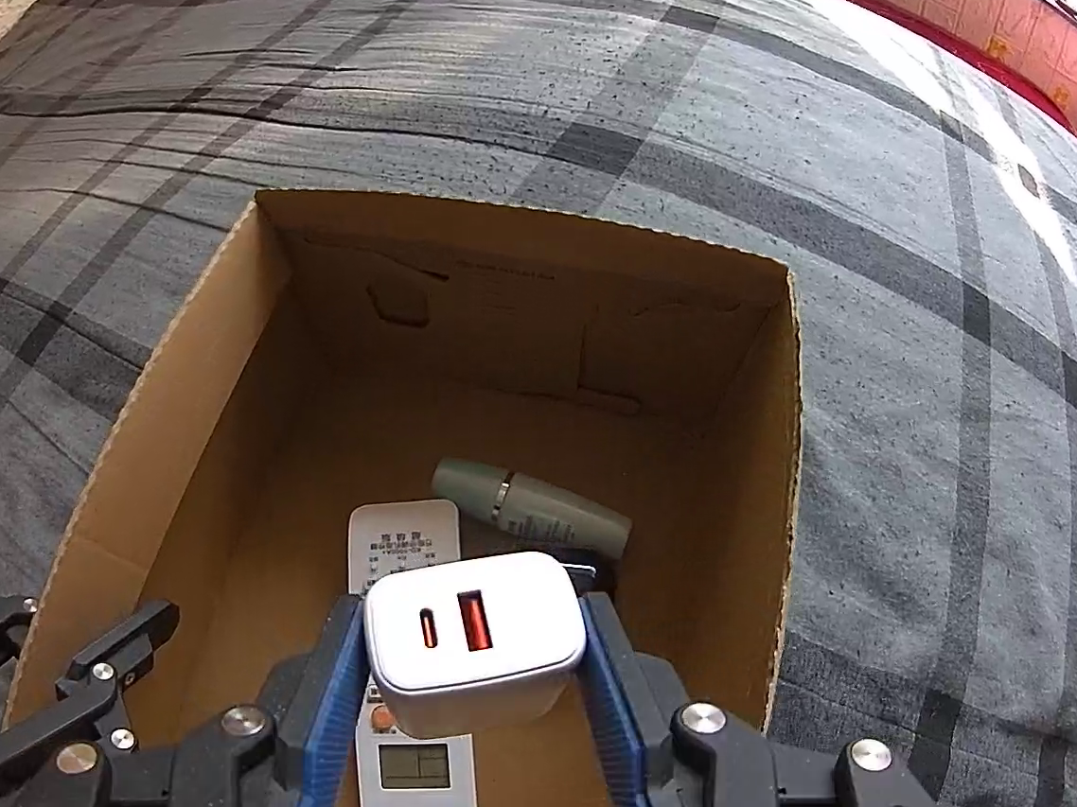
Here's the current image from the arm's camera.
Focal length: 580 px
Question: Across, is the white charger located at (482, 640) bigger than 6 cm? (Y/N)
Answer: N

Question: So how far away from us is the cardboard box in this picture?
Answer: Roughly 29.0 cm from the viewpoint.

Question: Q: distance between the white charger located at (482, 640) and the cardboard box located at (350, 342)?
Answer: Close to 21.4 cm.

